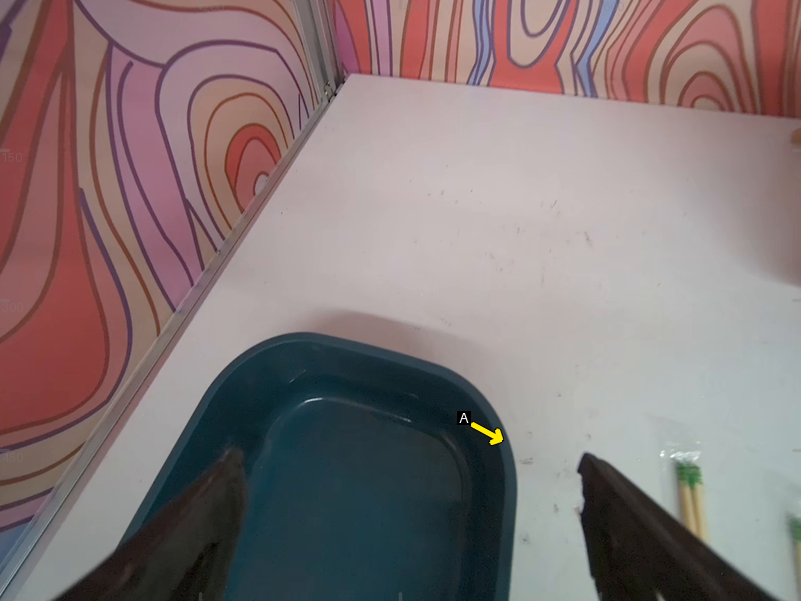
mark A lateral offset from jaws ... 0.043 metres right
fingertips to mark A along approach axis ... 0.053 metres
